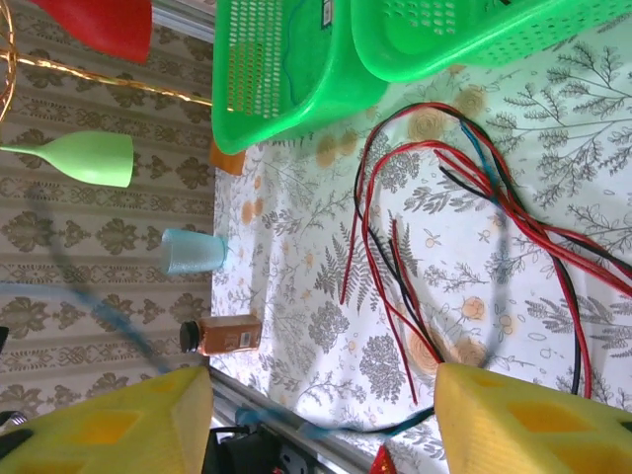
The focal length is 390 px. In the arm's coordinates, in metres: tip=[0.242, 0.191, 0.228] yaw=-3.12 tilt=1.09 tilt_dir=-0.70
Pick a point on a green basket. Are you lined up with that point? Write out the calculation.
Green basket: at (407, 39)
Going straight down, the gripper lands: right of the picture
Offset right in the picture ≈ -0.081 m
Offset up in the picture ≈ 0.206 m
Picture right, in the arm's axes = (cos(yaw), sin(yaw)) = (cos(-3.12), sin(-3.12)) = (-1.000, -0.022)
Picture up, in the arm's axes = (-sin(yaw), cos(yaw)) = (0.022, -1.000)
Move = offset right * picture right + offset up * picture up = -0.081 * (-1.000, -0.022) + 0.206 * (0.022, -1.000) = (0.086, -0.204) m
Target = tip + move = (0.242, 0.191) + (0.086, -0.204) = (0.328, -0.013) m
Length of the move = sqrt(0.086^2 + (-0.204)^2) = 0.221 m
Lined up (within 0.02 m)? 0.221 >= 0.02, so no
